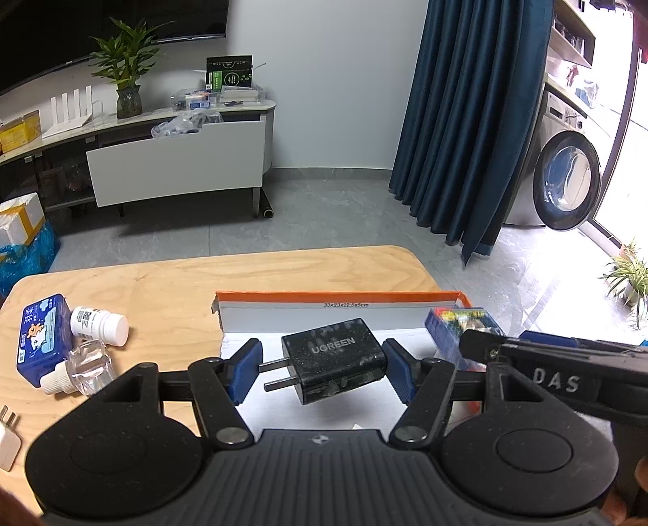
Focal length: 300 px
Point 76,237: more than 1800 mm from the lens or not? No.
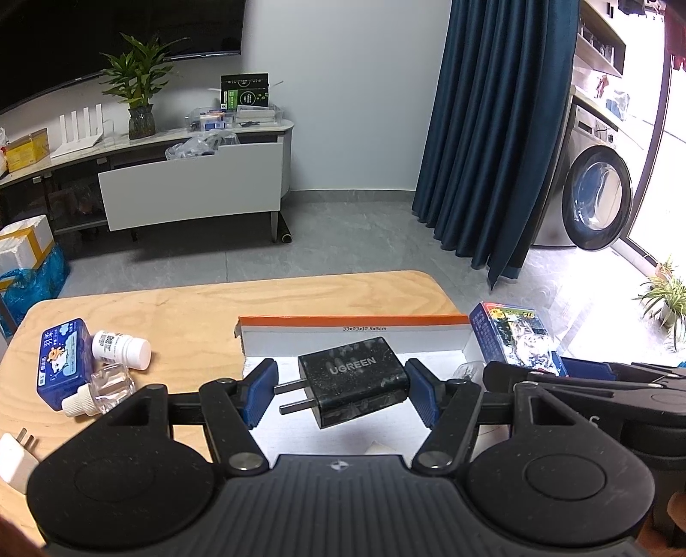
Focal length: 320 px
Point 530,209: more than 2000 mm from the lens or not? No.
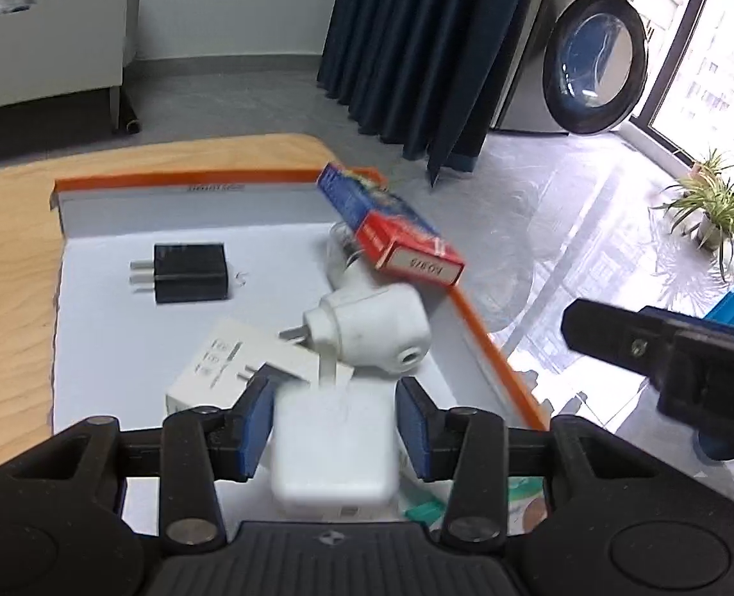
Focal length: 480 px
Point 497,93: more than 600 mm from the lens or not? Yes.
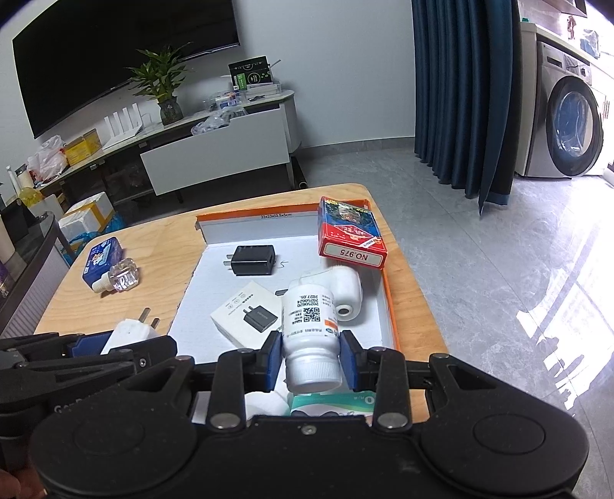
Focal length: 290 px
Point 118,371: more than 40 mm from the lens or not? Yes.
